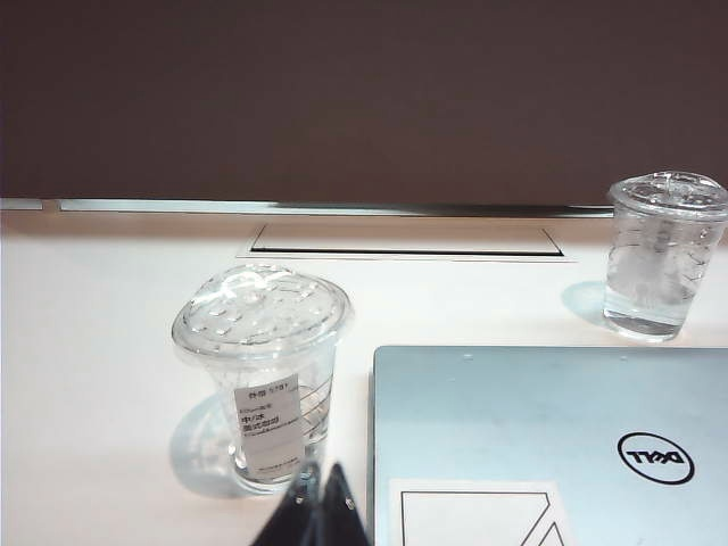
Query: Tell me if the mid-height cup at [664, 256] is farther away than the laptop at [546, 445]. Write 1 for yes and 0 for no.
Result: 1
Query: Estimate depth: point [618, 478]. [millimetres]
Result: 290 millimetres
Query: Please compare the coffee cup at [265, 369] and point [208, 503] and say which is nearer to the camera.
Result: The coffee cup at [265, 369]
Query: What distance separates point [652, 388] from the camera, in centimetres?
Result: 36.2 centimetres
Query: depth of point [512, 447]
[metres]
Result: 0.309 metres
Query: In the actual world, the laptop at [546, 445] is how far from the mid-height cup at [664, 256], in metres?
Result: 0.203 metres
